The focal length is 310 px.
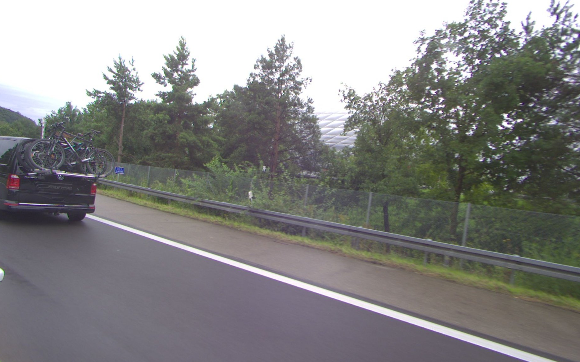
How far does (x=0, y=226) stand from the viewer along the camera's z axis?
6.23 meters

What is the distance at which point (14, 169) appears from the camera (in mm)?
6174

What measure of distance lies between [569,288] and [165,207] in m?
14.2

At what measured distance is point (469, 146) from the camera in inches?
464

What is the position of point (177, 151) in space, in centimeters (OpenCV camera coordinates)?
(-826, -206, 2308)

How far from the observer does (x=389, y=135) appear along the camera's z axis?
21254 mm

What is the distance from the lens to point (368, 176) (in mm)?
19038

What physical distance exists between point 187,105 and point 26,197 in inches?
731

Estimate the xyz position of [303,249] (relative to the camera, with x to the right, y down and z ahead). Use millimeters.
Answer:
(376, 1888, 8763)

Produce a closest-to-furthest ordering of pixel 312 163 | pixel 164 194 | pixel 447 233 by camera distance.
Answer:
pixel 447 233 < pixel 164 194 < pixel 312 163

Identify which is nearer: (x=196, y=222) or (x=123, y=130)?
(x=196, y=222)

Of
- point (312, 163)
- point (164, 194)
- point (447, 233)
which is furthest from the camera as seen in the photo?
point (312, 163)

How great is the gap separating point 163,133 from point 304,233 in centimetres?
1630

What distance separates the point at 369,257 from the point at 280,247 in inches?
97.6

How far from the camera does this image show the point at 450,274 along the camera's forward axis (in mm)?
7524

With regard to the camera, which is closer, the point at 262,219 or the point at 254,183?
the point at 262,219

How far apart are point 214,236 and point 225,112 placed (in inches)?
378

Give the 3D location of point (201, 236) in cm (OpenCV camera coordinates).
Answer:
(-249, 151, 877)

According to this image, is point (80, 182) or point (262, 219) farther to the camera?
point (262, 219)

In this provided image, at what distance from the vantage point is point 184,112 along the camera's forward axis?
2467 centimetres

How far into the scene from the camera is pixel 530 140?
11416mm

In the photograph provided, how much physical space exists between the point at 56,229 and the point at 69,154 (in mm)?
1653

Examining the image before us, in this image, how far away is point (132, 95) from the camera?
95.2ft
